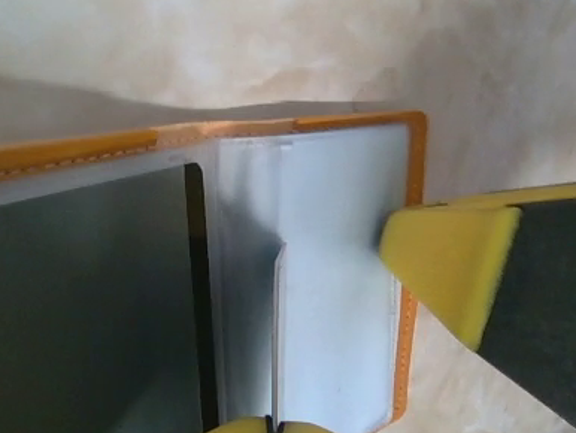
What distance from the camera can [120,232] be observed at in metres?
0.111

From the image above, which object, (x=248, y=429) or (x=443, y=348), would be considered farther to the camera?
(x=443, y=348)

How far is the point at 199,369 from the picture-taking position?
0.131 m

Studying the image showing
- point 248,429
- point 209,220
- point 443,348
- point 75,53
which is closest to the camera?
point 248,429

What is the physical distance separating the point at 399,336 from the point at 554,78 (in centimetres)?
14.1

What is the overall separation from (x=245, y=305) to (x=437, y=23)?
0.361 feet

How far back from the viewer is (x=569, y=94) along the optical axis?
0.890ft

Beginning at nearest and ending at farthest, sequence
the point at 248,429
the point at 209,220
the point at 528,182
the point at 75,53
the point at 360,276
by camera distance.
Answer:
1. the point at 248,429
2. the point at 75,53
3. the point at 209,220
4. the point at 360,276
5. the point at 528,182

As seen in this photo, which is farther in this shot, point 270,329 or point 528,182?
point 528,182

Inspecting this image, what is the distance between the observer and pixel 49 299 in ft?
0.336

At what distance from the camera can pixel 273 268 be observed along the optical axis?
5.57 inches

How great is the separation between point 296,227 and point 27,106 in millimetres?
68

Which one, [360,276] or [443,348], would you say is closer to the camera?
[360,276]

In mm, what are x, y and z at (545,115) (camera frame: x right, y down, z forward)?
(110, -43, 256)

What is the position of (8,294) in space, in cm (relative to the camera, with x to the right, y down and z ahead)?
(-4.7, 1.3, 9.7)

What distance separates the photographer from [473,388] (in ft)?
0.825

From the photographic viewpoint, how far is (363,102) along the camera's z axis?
0.166m

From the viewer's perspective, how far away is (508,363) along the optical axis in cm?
13.7

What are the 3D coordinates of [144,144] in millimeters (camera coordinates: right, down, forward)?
(-28, -14, 113)

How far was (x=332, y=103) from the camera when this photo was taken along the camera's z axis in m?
0.157

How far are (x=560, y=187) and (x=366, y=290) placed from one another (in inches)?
2.42

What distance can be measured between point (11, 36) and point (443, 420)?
21.0cm
